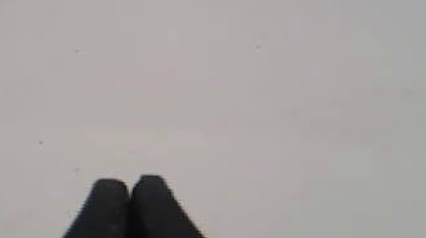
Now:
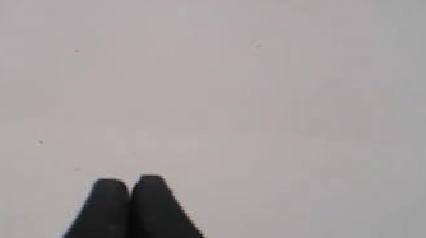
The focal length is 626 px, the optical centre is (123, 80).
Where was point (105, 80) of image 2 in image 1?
[104, 81]
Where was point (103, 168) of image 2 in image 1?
[103, 168]
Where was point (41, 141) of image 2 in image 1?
[40, 142]
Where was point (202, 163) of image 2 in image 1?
[201, 163]
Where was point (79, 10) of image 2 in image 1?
[79, 11]
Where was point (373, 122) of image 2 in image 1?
[373, 123]
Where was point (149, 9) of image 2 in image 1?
[149, 10]
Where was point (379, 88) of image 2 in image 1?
[379, 88]
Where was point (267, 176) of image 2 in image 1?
[267, 176]
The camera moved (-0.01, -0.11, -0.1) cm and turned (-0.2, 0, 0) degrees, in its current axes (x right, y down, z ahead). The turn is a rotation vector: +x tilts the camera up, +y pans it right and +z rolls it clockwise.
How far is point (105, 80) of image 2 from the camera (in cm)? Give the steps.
In image 1: (104, 81)
Lens distortion: small
With the camera's turn undone = (104, 81) rotated by (0.2, 0, 0) degrees = (104, 79)
Disparity in x = 104 − 105 = -1 px, too small to triangulate
Depth by eye ≈ 51.9 cm
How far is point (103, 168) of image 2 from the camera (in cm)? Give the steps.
In image 1: (103, 168)
Lens distortion: small
With the camera's turn undone = (103, 168) rotated by (0.2, 0, 0) degrees = (103, 166)
Disparity in y = 166 − 168 = -2 px, too small to triangulate
Depth by eye ≈ 42.3 cm
